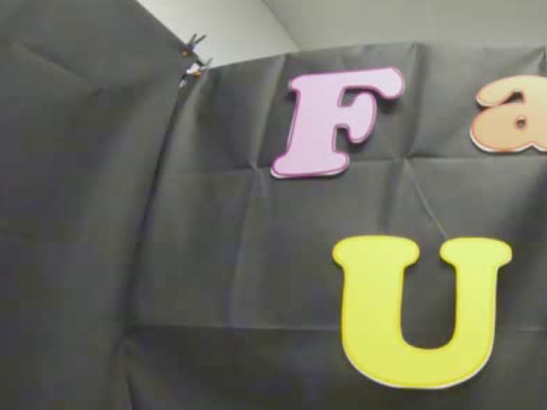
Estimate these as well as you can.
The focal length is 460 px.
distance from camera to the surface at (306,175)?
About 110.5 cm from the camera.

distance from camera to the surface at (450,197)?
About 93.5 cm from the camera.

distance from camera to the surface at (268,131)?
About 120.8 cm from the camera.

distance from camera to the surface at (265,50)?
About 281.5 cm from the camera.

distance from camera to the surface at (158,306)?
About 109.4 cm from the camera.

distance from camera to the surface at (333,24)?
About 284.3 cm from the camera.

